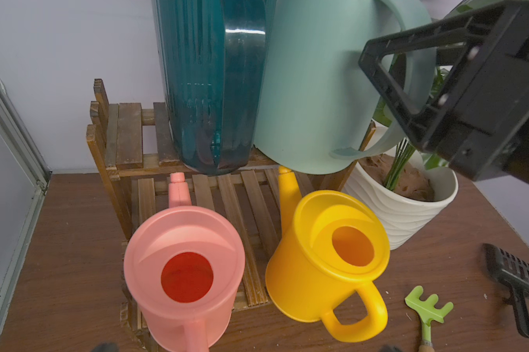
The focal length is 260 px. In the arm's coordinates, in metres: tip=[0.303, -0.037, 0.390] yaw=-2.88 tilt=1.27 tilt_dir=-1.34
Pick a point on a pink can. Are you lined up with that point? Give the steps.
Pink can: pixel (185, 270)
Where the gripper would land if it went straight down: below the image
Offset right in the image ≈ -0.038 m
Offset up in the image ≈ 0.084 m
Image right, in the arm's axes = (cos(yaw), sin(yaw)) = (cos(-2.88), sin(-2.88)) = (-0.966, -0.259)
Image up, in the arm's axes = (-sin(yaw), cos(yaw)) = (0.259, -0.966)
Move = offset right · image right + offset up · image up = -0.038 · (-0.966, -0.259) + 0.084 · (0.259, -0.966) = (0.058, -0.071) m
New position = tip + move = (0.303, -0.037) + (0.058, -0.071) = (0.361, -0.108) m
Distance to move = √(0.058² + (-0.071)²) = 0.092 m
Lined up (within 0.02 m)? 0.092 ≥ 0.02, so no
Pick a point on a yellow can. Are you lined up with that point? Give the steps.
Yellow can: pixel (328, 254)
Where the gripper would land if it went straight down: below the image
Offset right in the image ≈ 0.085 m
Offset up in the image ≈ 0.102 m
Image right, in the arm's axes = (cos(yaw), sin(yaw)) = (cos(-2.88), sin(-2.88)) = (-0.966, -0.259)
Image up, in the arm's axes = (-sin(yaw), cos(yaw)) = (0.259, -0.966)
Move = offset right · image right + offset up · image up = 0.085 · (-0.966, -0.259) + 0.102 · (0.259, -0.966) = (-0.056, -0.121) m
New position = tip + move = (0.303, -0.037) + (-0.056, -0.121) = (0.247, -0.158) m
Distance to move = √((-0.056)² + (-0.121)²) = 0.133 m
Lined up (within 0.02 m)? 0.133 ≥ 0.02, so no
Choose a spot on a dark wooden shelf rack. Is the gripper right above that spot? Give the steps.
Dark wooden shelf rack: pixel (128, 136)
Where the gripper would land if it went straight down: below the image
Offset right in the image ≈ -0.117 m
Offset up in the image ≈ 0.210 m
Image right, in the arm's axes = (cos(yaw), sin(yaw)) = (cos(-2.88), sin(-2.88)) = (-0.966, -0.259)
Image up, in the arm's axes = (-sin(yaw), cos(yaw)) = (0.259, -0.966)
Move = offset right · image right + offset up · image up = -0.117 · (-0.966, -0.259) + 0.210 · (0.259, -0.966) = (0.167, -0.173) m
New position = tip + move = (0.303, -0.037) + (0.167, -0.173) = (0.470, -0.210) m
Distance to move = √(0.167² + (-0.173)²) = 0.240 m
Lined up (within 0.02 m)? 0.240 ≥ 0.02, so no
